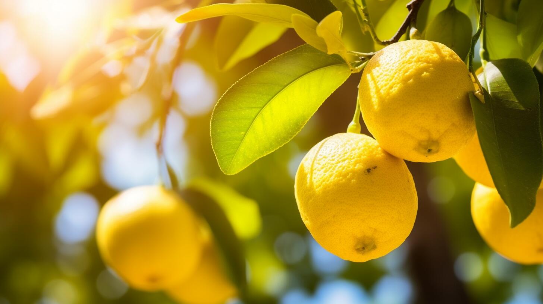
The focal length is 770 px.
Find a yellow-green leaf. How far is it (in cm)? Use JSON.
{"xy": [245, 12], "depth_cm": 41.5}
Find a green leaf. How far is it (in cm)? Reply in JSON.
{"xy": [272, 105], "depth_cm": 44.4}
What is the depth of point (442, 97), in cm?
38.1
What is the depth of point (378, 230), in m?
0.41
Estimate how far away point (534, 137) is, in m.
0.38
